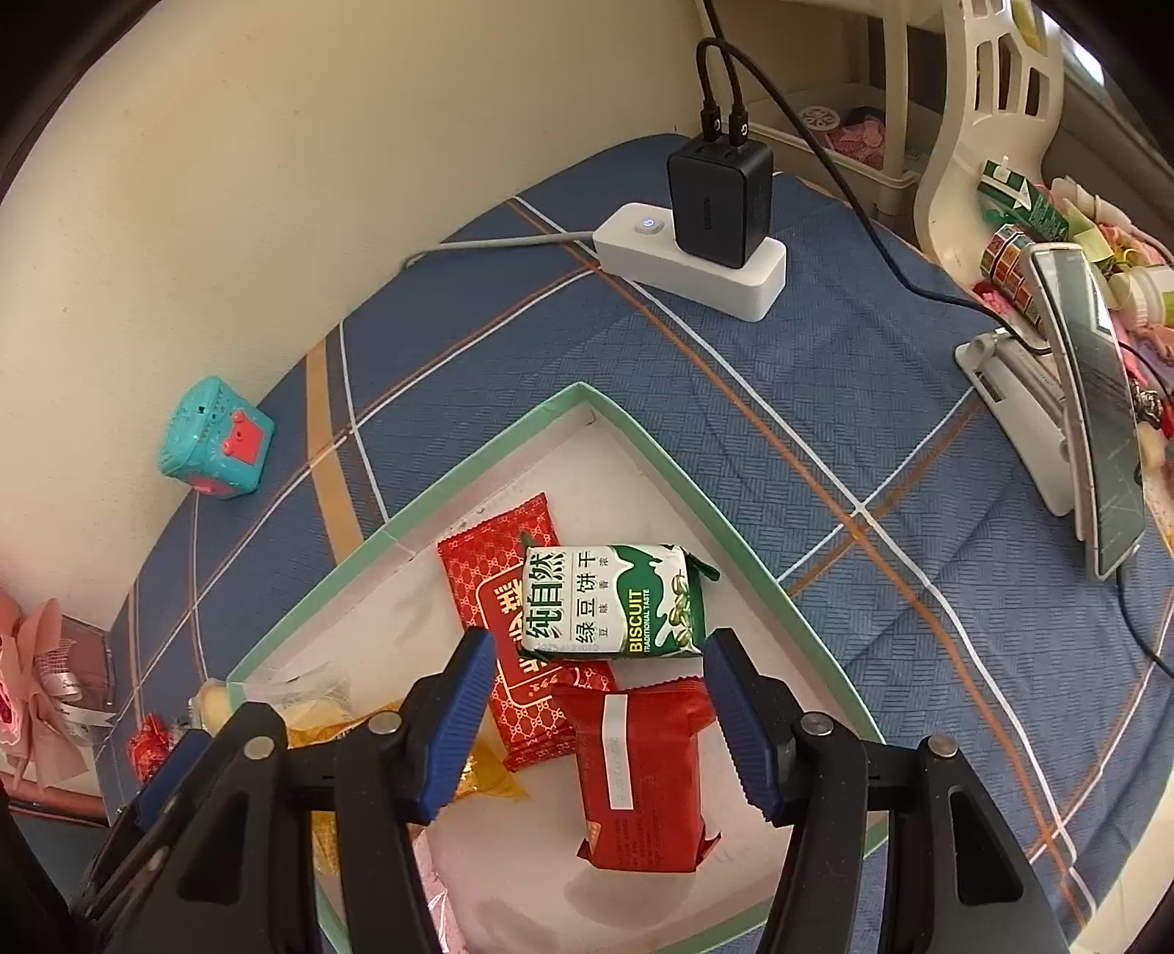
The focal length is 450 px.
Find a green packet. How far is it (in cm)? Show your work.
Pixel: (588, 601)
Opposite edges: (619, 544), (620, 656)
Size in the image = sqrt((620 - 619)**2 + (656 - 544)**2) = 112 px
Real size ~ 4.0 cm
Distance = focal length * real size / size in the image = 450 * 4.0 / 112 = 16.1 cm
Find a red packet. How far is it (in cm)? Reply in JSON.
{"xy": [637, 737], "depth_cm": 13.6}
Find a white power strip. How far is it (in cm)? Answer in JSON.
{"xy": [637, 246], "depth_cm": 23.1}
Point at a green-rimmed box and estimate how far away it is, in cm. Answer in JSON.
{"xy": [381, 617], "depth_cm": 21.9}
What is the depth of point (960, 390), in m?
0.177
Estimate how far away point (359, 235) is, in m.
0.296
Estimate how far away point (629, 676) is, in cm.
17.5
